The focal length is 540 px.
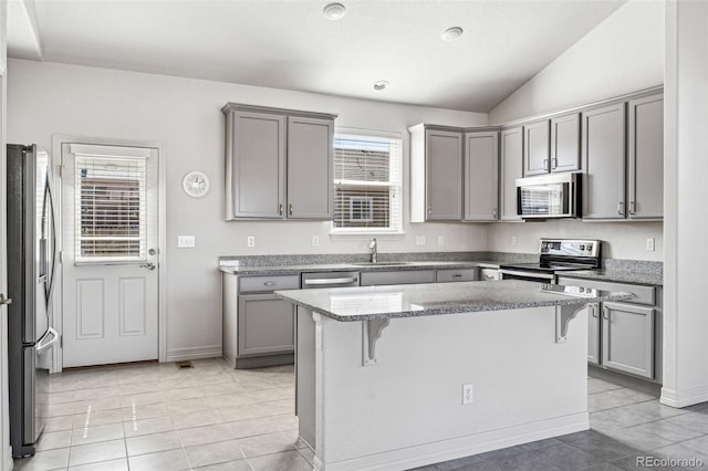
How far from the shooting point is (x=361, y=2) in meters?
4.20

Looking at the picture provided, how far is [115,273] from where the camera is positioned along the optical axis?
15.5 ft

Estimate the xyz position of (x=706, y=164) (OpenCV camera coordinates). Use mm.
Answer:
(2486, -503, 3803)

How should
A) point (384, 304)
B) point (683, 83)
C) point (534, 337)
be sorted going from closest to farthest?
point (384, 304) → point (534, 337) → point (683, 83)

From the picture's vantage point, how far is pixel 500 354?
2.99 metres

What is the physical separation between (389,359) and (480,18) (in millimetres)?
3191

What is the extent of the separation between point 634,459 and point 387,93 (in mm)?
4020

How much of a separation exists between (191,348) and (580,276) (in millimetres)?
3448

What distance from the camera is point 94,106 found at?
183 inches

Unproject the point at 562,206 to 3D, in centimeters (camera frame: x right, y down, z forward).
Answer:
(183, -26, 473)

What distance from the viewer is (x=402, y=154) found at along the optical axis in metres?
5.90

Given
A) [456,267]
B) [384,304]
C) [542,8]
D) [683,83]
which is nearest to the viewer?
[384,304]

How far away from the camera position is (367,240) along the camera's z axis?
5754 millimetres

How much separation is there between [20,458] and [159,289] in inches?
85.0

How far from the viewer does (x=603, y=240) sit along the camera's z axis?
193 inches

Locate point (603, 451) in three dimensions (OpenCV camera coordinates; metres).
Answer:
(1.34, 1.17, 2.90)

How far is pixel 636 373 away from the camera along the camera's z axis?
3.94 m

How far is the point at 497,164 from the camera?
5707 mm

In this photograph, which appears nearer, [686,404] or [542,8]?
[686,404]

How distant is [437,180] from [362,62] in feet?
4.85

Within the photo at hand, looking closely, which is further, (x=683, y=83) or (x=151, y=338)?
(x=151, y=338)

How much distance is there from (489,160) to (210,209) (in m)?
2.91

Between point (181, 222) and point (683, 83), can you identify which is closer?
point (683, 83)
